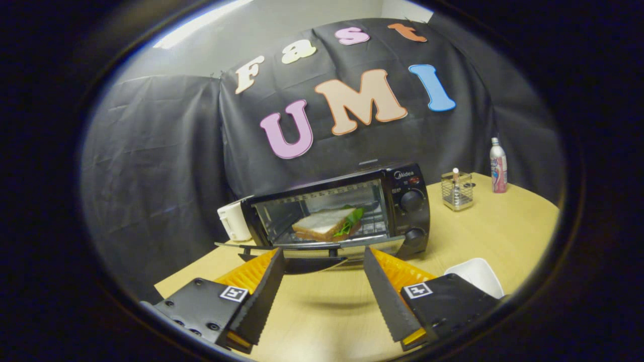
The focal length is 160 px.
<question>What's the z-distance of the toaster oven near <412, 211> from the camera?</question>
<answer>It's roughly 21.3 centimeters from the lens.</answer>
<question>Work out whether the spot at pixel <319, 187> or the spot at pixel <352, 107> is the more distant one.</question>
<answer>The spot at pixel <352, 107> is deeper.</answer>
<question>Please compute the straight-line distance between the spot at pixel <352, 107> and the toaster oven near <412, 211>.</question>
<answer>Straight line: 61.9 centimeters.</answer>
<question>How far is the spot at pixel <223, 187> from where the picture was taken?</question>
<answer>It's about 87.8 centimeters away.</answer>
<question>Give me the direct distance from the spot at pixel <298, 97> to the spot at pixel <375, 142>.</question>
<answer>~45.8 centimeters</answer>
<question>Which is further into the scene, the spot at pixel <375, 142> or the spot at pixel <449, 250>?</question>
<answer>Probably the spot at pixel <375, 142>.</answer>
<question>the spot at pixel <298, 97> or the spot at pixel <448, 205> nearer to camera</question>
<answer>The spot at pixel <448, 205>, I think.</answer>
